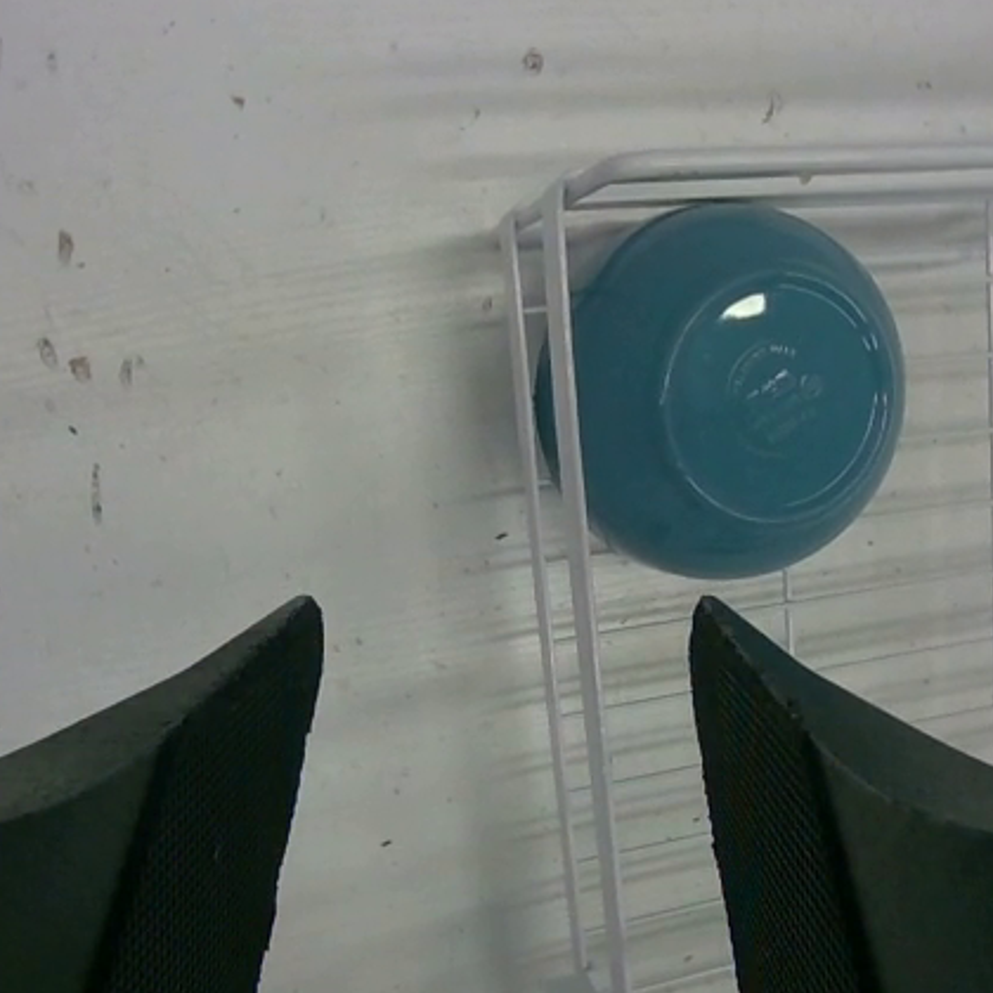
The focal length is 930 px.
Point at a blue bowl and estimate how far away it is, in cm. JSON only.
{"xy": [738, 365], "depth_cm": 24.9}
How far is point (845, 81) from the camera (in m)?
0.340
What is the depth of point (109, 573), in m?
0.305
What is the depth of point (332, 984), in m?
0.344
